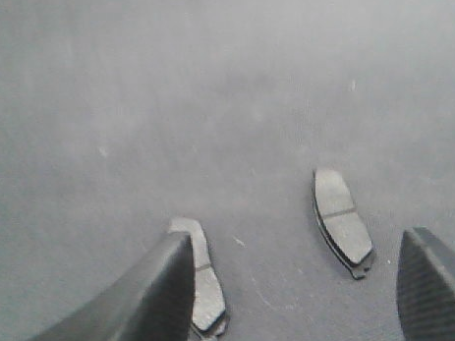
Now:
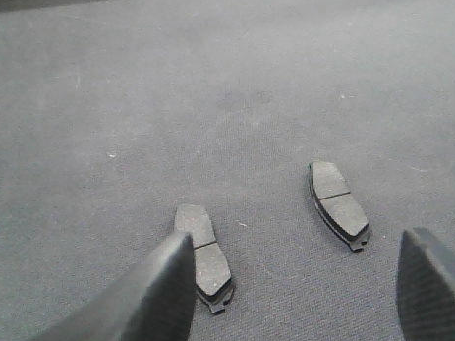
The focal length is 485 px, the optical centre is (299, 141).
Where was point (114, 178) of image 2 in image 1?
[106, 179]
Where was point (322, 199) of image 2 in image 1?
[325, 217]
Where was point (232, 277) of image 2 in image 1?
[226, 308]
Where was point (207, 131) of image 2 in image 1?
[206, 124]
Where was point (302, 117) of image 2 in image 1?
[308, 110]
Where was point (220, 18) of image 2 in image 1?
out of view
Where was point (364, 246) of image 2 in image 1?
[366, 273]
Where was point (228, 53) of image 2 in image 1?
[232, 25]
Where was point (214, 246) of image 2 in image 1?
[209, 271]
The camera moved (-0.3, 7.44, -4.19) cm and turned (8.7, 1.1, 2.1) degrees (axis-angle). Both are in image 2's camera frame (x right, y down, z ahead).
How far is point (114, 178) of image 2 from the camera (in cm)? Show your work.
In image 1: (106, 179)
Lens distortion: small
Corrected for the turn = (106, 179) rotated by (-8.7, -1.1, -2.1) degrees = (93, 263)
Disparity in y = 263 − 178 = 85 px
Pixels from centre = 263 − 141 = 122 px
Depth = (focal length × move down − pixels from centre × move ahead) / disparity = (485 × 7.44 − 122 × (-4.19)) / 85 = (3608.4 − (-511.18)) / 85 = 4119.58 / 85 = 48.5 cm
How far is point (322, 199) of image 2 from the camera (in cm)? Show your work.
In image 1: (325, 217)
Lens distortion: small
Corrected for the turn = (325, 217) rotated by (-8.7, -1.1, -2.1) degrees = (321, 294)
Disparity in y = 294 − 199 = 95 px
Pixels from centre = 294 − 141 = 153 px
Depth = (focal length × move down − pixels from centre × move ahead) / disparity = (485 × 7.44 − 153 × (-4.19)) / 95 = (3608.4 − (-641.07)) / 95 = 4249.47 / 95 = 44.7 cm
